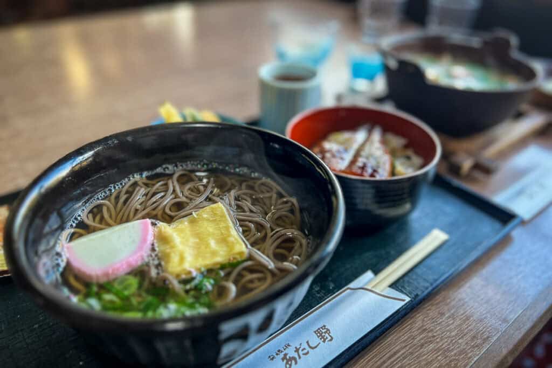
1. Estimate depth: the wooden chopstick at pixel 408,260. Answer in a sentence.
Looking through the camera, the wooden chopstick at pixel 408,260 is about 36.8 centimeters away.
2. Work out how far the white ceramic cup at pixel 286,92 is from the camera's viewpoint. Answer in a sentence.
The camera sees the white ceramic cup at pixel 286,92 at a depth of 46.0 centimeters.
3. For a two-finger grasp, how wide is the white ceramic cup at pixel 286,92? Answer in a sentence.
In reality, the white ceramic cup at pixel 286,92 is 6.9 centimeters wide.
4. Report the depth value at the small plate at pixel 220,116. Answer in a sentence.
The small plate at pixel 220,116 lies at roughly 46.5 centimeters from the camera.
